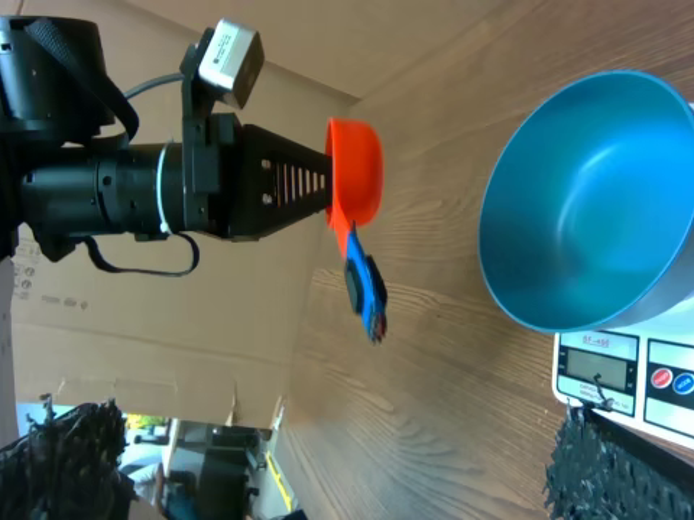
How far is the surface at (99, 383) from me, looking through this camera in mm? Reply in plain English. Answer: Maybe 915 mm.
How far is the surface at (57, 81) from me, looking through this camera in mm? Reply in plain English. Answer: Maybe 246 mm.
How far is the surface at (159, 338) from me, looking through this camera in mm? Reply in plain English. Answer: Maybe 950 mm.
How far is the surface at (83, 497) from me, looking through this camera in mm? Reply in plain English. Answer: Maybe 82 mm.
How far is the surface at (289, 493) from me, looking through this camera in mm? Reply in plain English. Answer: Maybe 880 mm.
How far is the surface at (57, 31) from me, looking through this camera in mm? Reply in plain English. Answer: Maybe 238 mm.
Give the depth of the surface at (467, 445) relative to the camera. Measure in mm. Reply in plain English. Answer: Roughly 480 mm.
